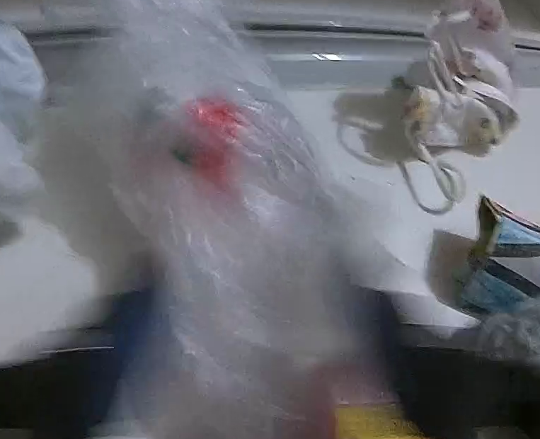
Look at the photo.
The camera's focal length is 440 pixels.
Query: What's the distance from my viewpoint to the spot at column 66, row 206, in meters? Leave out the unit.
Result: 0.150
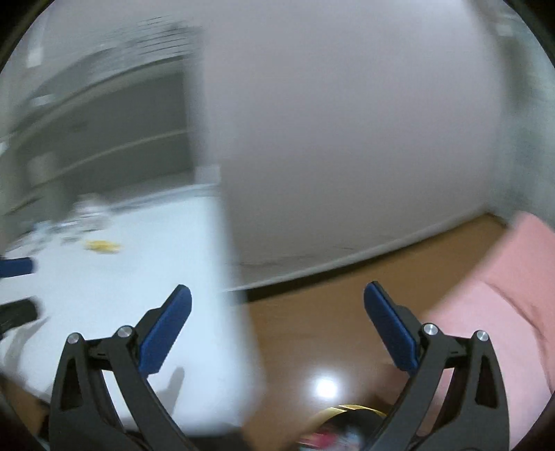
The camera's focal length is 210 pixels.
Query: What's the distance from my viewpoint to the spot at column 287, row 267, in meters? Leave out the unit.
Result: 0.968
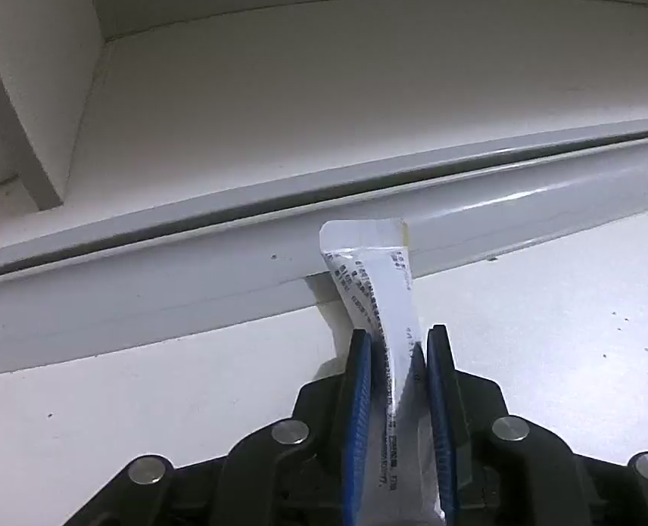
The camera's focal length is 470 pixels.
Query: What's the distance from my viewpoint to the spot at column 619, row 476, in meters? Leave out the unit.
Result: 0.063
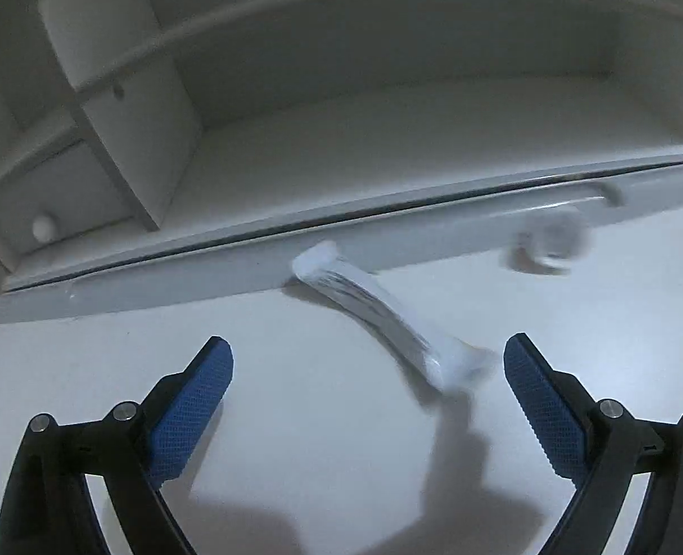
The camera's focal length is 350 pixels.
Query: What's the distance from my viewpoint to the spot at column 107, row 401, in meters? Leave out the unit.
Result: 0.180
